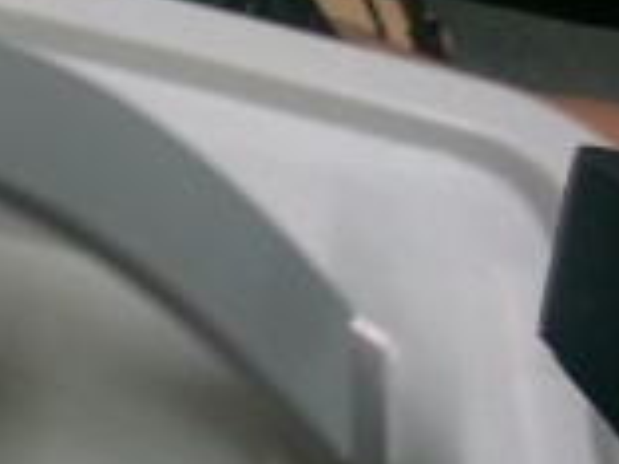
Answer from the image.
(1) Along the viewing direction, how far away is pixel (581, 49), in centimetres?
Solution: 148.1 centimetres
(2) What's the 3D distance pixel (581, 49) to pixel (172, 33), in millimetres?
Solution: 1421 millimetres
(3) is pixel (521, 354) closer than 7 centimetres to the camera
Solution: no
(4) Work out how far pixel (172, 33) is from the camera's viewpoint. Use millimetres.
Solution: 160 millimetres
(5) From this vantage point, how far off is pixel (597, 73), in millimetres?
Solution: 1456 millimetres
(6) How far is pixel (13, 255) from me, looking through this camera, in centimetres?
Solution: 13.0 centimetres
